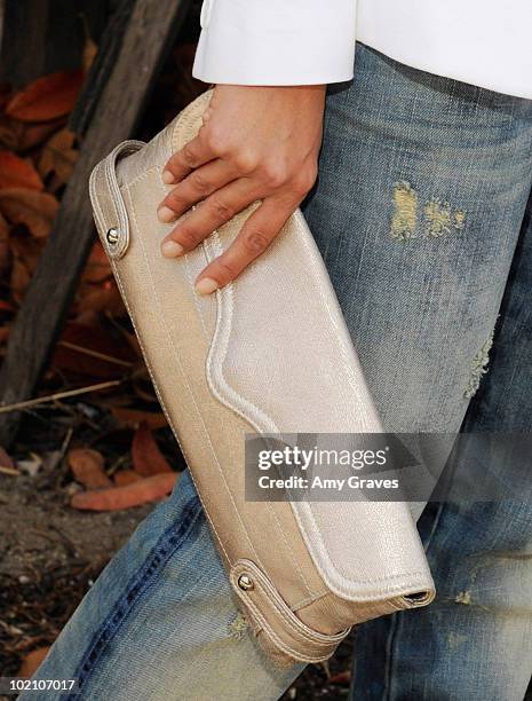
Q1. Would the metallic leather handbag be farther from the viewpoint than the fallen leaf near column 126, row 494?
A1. nope

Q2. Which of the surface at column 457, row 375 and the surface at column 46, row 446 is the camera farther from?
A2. the surface at column 46, row 446

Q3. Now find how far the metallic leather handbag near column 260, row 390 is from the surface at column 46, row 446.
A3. about 88 cm

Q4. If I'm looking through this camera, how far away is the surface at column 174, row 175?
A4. about 102 cm

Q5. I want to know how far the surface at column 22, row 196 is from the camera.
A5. about 198 cm

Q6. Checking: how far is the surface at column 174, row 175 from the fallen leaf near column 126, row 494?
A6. about 77 cm

